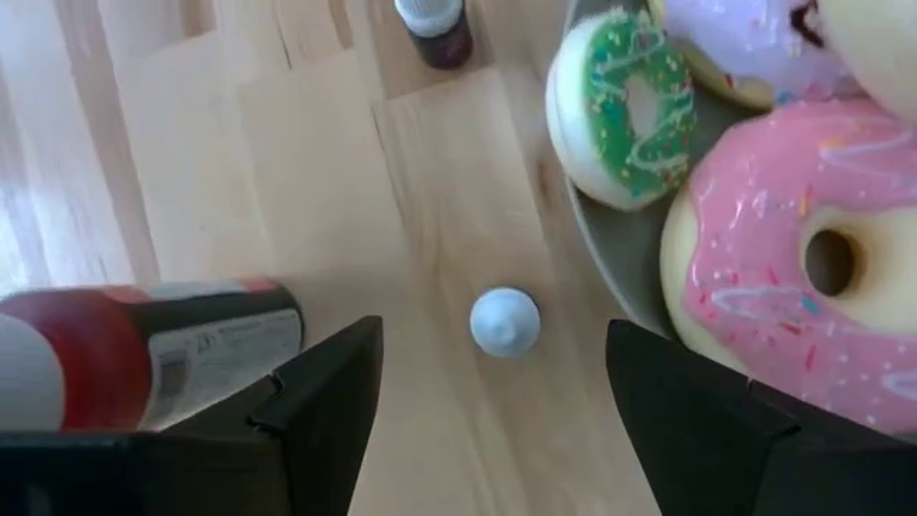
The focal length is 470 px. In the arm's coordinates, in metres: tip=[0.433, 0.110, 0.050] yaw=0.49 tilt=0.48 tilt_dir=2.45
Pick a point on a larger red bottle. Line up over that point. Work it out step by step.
Larger red bottle: pixel (143, 351)
Spot straight below the gripper: (505, 343)
Gap right in the picture ~ -0.069 m
Gap up in the picture ~ 0.000 m
Picture right, in the arm's axes = (cos(yaw), sin(yaw)) = (cos(0.49), sin(0.49)) = (0.882, 0.471)
Picture up, in the arm's axes = (-sin(yaw), cos(yaw)) = (-0.471, 0.882)
Move = gap right * picture right + gap up * picture up = -0.069 * (0.882, 0.471) + 0.000 * (-0.471, 0.882) = (-0.061, -0.032) m
Target = tip + move = (0.433, 0.110) + (-0.061, -0.032) = (0.372, 0.078) m
Length of the move = sqrt((-0.061)**2 + (-0.032)**2) = 0.069 m
Lined up to begin with (within 0.02 m)? 0.069 >= 0.02, so no
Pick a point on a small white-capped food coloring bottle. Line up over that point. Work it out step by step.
Small white-capped food coloring bottle: pixel (505, 321)
Spot straight below the gripper: (505, 343)
Gap right in the picture ~ 0.001 m
Gap up in the picture ~ 0.005 m
Picture right, in the arm's axes = (cos(yaw), sin(yaw)) = (cos(0.49), sin(0.49)) = (0.882, 0.471)
Picture up, in the arm's axes = (-sin(yaw), cos(yaw)) = (-0.471, 0.882)
Move = gap right * picture right + gap up * picture up = 0.001 * (0.882, 0.471) + 0.005 * (-0.471, 0.882) = (-0.001, 0.005) m
Target = tip + move = (0.433, 0.110) + (-0.001, 0.005) = (0.432, 0.115) m
Length of the move = sqrt((-0.001)**2 + 0.005**2) = 0.005 m
Lined up to begin with (within 0.02 m)? 0.005 < 0.02, so yes
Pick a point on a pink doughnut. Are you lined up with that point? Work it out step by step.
Pink doughnut: pixel (803, 273)
Spot straight below the gripper: (505, 343)
Gap right in the picture ~ 0.069 m
Gap up in the picture ~ 0.017 m
Picture right, in the arm's axes = (cos(yaw), sin(yaw)) = (cos(0.49), sin(0.49)) = (0.882, 0.471)
Picture up, in the arm's axes = (-sin(yaw), cos(yaw)) = (-0.471, 0.882)
Move = gap right * picture right + gap up * picture up = 0.069 * (0.882, 0.471) + 0.017 * (-0.471, 0.882) = (0.053, 0.047) m
Target = tip + move = (0.433, 0.110) + (0.053, 0.047) = (0.486, 0.157) m
Length of the move = sqrt(0.053**2 + 0.047**2) = 0.071 m
Lined up (within 0.02 m)? 0.071 >= 0.02, so no
